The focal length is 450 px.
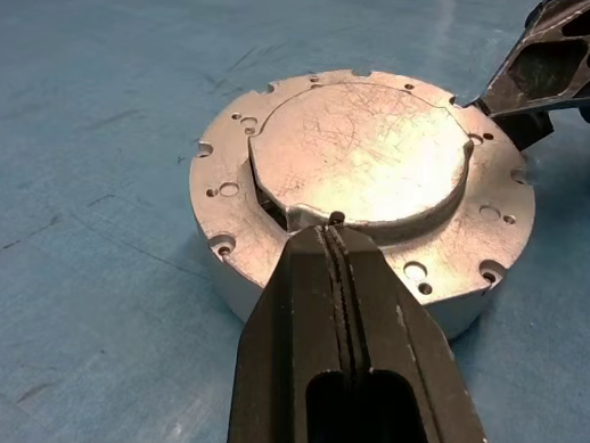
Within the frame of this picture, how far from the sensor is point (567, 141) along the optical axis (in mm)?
219

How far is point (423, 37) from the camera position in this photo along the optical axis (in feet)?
1.09

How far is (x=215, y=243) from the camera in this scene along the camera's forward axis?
11.3 centimetres

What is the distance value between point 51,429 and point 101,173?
104 mm

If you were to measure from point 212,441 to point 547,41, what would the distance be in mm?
140

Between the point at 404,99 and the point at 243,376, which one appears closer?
the point at 243,376

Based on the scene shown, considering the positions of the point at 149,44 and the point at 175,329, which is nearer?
the point at 175,329

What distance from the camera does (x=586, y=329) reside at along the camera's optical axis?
135 millimetres

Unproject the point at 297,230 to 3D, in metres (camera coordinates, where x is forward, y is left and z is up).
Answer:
(0.115, -0.001, -0.002)

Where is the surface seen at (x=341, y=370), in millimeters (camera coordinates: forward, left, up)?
(61, -6, -20)

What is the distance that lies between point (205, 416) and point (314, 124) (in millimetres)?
84

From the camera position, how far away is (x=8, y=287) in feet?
0.44

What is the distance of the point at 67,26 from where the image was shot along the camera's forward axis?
12.58 inches

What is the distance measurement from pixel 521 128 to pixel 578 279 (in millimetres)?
54

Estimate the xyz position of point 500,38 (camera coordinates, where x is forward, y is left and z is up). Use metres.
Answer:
(0.335, -0.156, 0.139)

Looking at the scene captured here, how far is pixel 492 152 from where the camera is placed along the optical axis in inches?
5.20

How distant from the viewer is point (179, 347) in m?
0.12

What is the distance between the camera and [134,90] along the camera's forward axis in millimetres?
239

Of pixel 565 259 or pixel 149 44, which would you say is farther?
pixel 149 44

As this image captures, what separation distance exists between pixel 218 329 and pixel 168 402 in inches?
0.94

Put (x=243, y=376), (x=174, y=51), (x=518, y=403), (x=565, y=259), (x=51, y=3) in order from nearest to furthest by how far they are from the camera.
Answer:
(x=243, y=376) < (x=518, y=403) < (x=565, y=259) < (x=174, y=51) < (x=51, y=3)

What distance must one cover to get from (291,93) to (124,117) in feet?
0.34

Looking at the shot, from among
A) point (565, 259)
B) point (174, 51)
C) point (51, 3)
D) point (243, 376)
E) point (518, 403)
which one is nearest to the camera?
point (243, 376)
